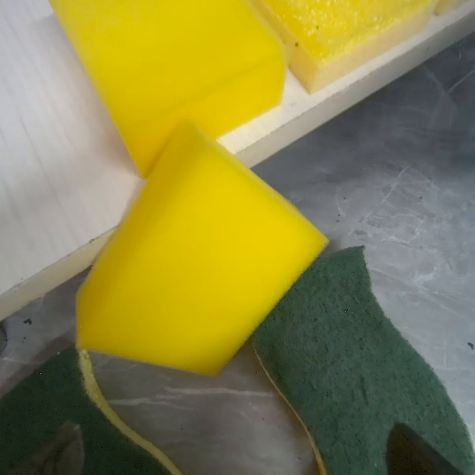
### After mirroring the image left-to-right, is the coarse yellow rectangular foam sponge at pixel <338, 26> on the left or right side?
left

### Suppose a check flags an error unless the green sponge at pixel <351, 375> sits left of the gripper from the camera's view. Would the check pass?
no

